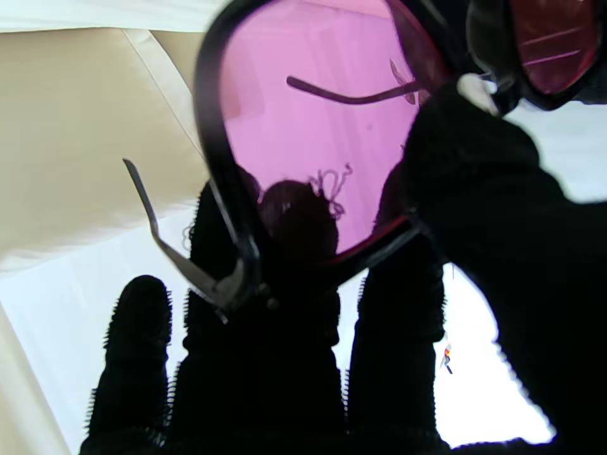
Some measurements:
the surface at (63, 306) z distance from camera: 36.1 centimetres
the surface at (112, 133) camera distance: 38.2 centimetres
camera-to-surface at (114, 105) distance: 38.4 centimetres
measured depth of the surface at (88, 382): 37.7 centimetres
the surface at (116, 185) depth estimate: 38.3 centimetres
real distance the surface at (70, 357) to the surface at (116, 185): 18.8 centimetres
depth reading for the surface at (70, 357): 36.5 centimetres
